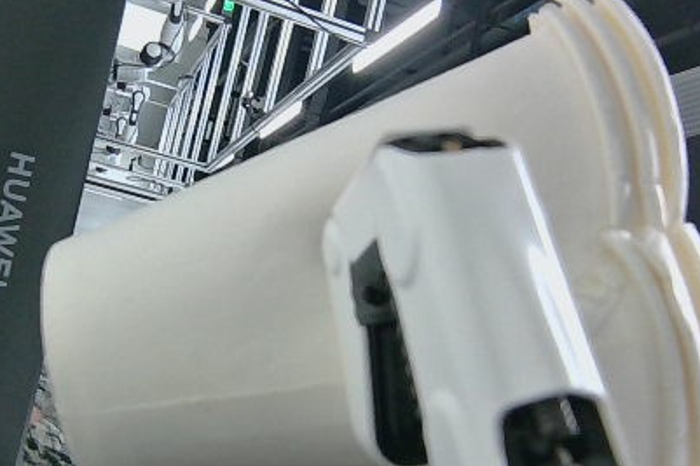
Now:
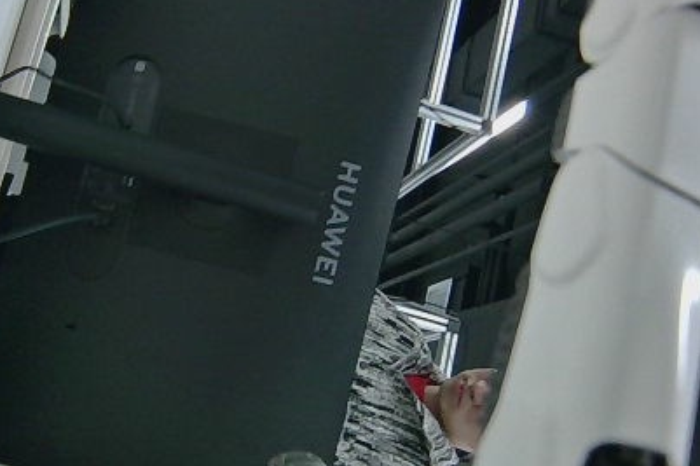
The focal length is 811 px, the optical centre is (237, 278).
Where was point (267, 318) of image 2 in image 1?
out of view
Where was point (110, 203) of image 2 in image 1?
out of view
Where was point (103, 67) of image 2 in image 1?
out of view
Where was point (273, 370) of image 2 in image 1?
out of view
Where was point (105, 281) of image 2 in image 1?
out of view
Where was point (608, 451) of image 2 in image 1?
on the gripper
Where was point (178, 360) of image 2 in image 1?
out of view
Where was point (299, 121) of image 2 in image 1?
out of view
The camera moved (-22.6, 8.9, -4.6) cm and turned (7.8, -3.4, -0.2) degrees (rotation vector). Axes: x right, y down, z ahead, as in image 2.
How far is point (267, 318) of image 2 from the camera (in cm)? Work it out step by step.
Match in image 1: out of view, so can't triangulate
Depth by eye: about 68.5 cm
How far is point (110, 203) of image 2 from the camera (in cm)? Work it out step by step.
Match in image 1: out of view, so can't triangulate
Depth by eye: about 68.6 cm
